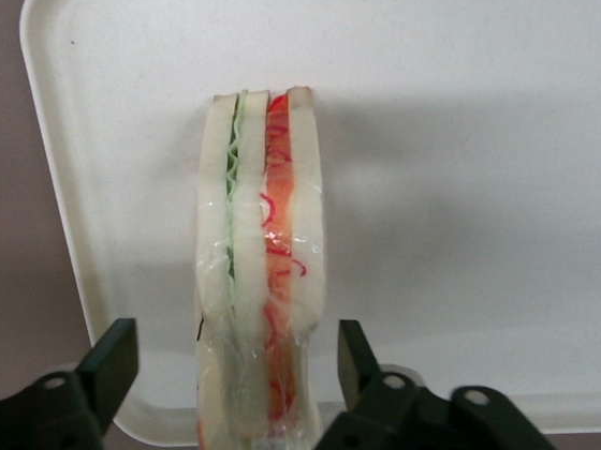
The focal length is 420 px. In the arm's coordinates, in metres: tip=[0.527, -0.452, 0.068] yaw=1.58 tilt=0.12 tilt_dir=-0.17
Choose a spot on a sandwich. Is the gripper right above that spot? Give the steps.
Sandwich: pixel (259, 258)
Where the gripper would land: (240, 331)
Error right in the image ≈ 0.008 m
Error up in the image ≈ 0.037 m
Image right, in the arm's axes = (cos(yaw), sin(yaw)) = (cos(1.58), sin(1.58)) = (-0.009, 1.000)
Image up, in the arm's axes = (-sin(yaw), cos(yaw)) = (-1.000, -0.009)
Move = error right · image right + error up · image up = 0.008 · (-0.009, 1.000) + 0.037 · (-1.000, -0.009) = (-0.037, 0.008) m
Goal = tip + move = (0.527, -0.452) + (-0.037, 0.008) = (0.490, -0.444) m
Distance to move = √((-0.037)² + 0.008²) = 0.038 m
Lined up (within 0.02 m)? 0.038 ≥ 0.02, so no
